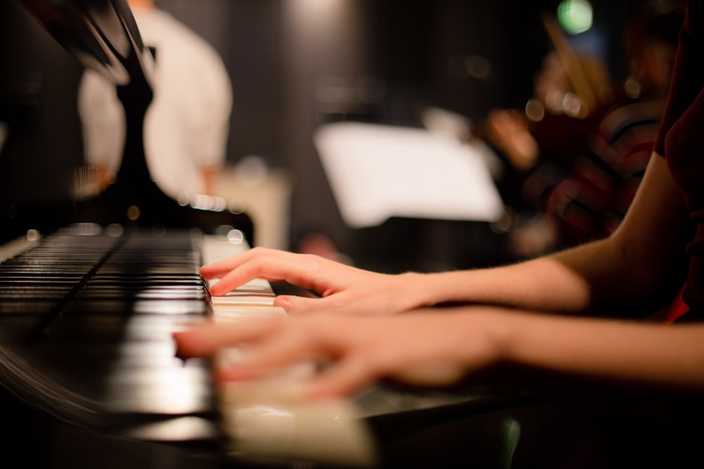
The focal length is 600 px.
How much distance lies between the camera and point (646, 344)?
0.38 m

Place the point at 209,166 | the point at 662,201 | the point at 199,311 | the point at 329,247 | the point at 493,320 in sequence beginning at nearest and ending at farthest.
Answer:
the point at 493,320, the point at 199,311, the point at 662,201, the point at 209,166, the point at 329,247

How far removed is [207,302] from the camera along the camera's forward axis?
0.68 m

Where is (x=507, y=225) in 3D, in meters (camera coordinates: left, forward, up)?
(-0.82, 3.18, 0.05)

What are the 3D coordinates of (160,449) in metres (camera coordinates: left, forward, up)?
(0.15, 0.47, -0.17)

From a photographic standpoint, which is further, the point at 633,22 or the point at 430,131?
the point at 430,131

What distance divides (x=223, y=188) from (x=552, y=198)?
284 cm

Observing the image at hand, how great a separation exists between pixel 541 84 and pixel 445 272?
3336mm

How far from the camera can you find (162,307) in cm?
64

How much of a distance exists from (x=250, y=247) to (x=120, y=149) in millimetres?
378

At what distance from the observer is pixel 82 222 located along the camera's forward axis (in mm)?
1224

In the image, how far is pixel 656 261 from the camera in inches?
35.2

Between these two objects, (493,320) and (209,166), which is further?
(209,166)

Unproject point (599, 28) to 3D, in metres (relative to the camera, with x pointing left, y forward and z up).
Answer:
(-2.07, 5.05, 1.73)

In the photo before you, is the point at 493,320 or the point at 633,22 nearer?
the point at 493,320

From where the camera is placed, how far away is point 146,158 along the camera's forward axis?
1.37 m

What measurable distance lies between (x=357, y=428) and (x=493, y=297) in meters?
0.50

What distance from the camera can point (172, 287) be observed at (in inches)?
29.1

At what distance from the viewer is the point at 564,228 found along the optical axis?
8.32ft

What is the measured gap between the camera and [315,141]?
5.86 meters

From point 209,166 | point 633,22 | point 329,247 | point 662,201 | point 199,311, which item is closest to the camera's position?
point 199,311

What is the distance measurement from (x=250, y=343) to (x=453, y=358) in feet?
0.39

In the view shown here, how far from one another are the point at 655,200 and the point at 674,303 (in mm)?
466
